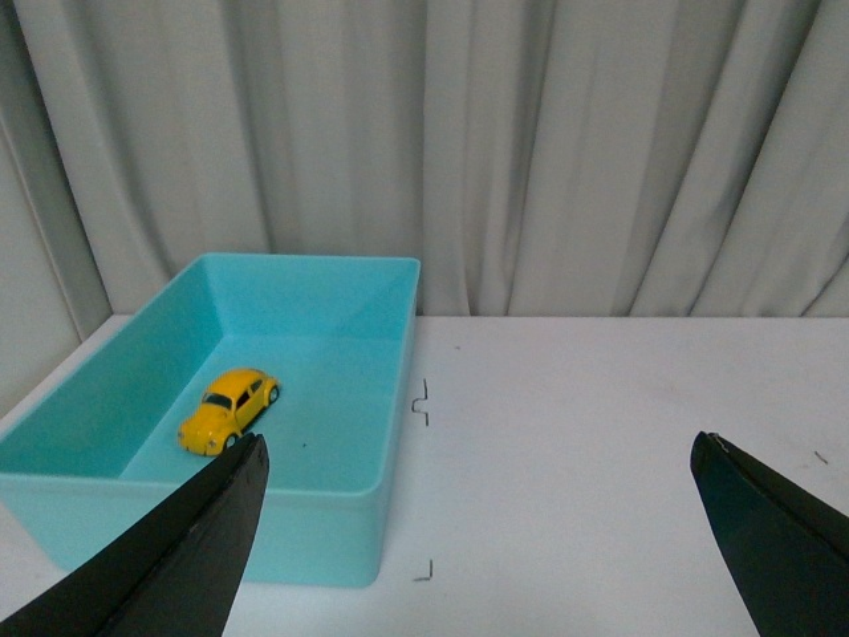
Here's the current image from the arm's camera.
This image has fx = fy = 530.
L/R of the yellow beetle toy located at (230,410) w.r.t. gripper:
Left
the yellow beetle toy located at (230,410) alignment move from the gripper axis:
0.167 m left, 0.206 m down
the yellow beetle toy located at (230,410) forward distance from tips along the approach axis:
0.262 m
